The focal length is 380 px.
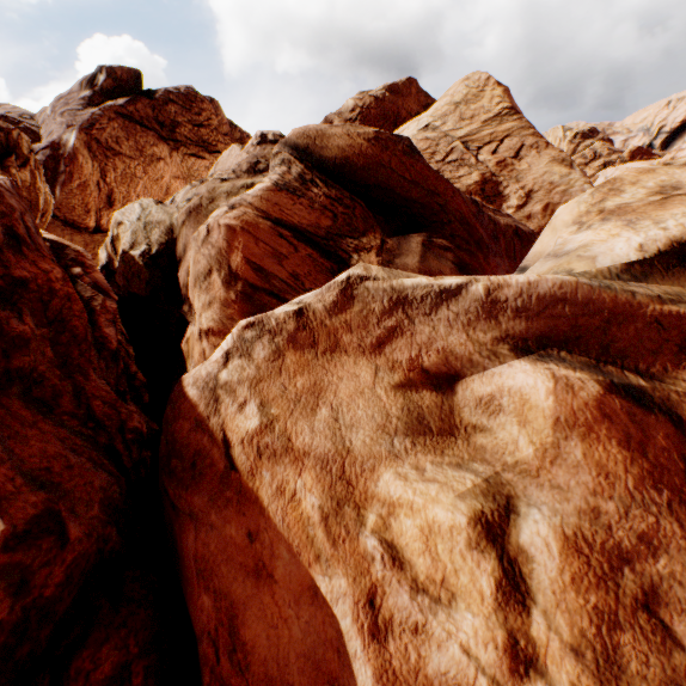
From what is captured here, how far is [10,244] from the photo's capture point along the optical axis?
5285 mm

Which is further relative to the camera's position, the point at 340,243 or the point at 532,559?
the point at 340,243

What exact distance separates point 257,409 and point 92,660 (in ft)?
9.58

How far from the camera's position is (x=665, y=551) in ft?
11.3

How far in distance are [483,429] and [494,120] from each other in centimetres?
4350

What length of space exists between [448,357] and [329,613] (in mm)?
3204

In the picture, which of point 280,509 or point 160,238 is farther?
point 160,238

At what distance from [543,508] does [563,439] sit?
0.70 m

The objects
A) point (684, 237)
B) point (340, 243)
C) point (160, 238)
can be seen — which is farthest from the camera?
point (160, 238)

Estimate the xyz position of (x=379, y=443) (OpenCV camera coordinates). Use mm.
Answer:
(448, 1253, 4813)

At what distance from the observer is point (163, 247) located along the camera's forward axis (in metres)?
12.6

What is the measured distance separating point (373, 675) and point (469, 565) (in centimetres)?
145

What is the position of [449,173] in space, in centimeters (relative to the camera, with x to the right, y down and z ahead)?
(995, -1583, 3559)

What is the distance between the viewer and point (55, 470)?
434 centimetres

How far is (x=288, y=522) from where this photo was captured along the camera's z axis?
4624mm

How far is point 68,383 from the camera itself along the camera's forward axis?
598 centimetres

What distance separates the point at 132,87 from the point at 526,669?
4357 cm

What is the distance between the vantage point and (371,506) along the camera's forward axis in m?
4.50

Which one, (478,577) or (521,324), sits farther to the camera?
(521,324)

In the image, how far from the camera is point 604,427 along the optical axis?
3.73m

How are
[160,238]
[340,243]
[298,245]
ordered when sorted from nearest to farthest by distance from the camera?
[298,245]
[340,243]
[160,238]

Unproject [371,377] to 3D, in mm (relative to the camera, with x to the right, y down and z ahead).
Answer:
(376, 457, 5228)

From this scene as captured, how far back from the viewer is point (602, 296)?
4053 mm
